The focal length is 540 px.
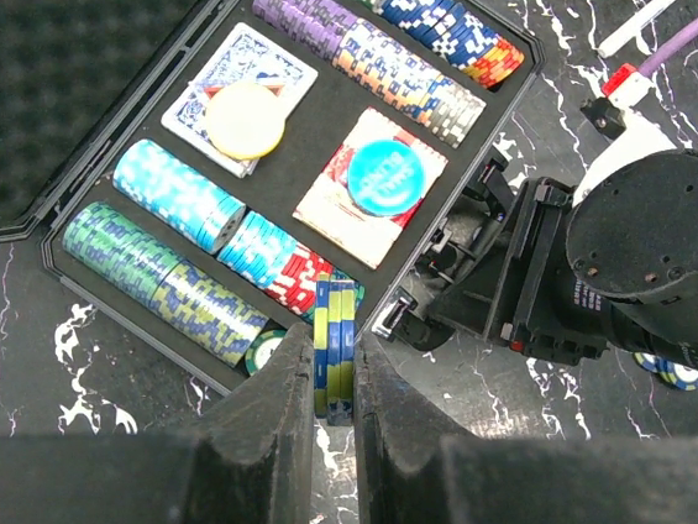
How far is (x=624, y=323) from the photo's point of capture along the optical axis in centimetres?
25.5

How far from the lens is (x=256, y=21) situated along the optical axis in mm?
374

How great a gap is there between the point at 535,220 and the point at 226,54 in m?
0.23

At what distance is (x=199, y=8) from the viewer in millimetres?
378

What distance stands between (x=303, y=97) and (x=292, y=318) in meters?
0.15

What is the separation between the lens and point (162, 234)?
13.64 inches

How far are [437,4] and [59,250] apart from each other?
304 mm

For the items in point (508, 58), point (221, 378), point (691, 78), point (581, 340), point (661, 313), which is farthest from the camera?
point (691, 78)

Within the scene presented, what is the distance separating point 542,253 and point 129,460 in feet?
0.93

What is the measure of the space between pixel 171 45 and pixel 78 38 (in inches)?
2.37

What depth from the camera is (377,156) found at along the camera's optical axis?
34.2 cm

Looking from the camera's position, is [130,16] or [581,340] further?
[130,16]

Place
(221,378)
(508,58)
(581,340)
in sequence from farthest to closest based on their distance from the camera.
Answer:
1. (508,58)
2. (221,378)
3. (581,340)

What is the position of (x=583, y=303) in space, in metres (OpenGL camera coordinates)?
(0.121, -0.021, -0.275)

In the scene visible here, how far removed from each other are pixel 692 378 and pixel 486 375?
16.2cm

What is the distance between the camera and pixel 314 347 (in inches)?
5.10

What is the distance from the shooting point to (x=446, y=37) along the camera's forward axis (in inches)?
14.79

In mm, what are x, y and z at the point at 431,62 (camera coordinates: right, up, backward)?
(58, 140, -380)

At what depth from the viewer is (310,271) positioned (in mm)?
337

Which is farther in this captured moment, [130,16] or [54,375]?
[54,375]

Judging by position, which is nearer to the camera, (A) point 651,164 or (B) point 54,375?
(A) point 651,164

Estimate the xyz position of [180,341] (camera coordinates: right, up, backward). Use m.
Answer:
(-0.109, -0.052, -0.343)

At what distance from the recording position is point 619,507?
0.102 ft
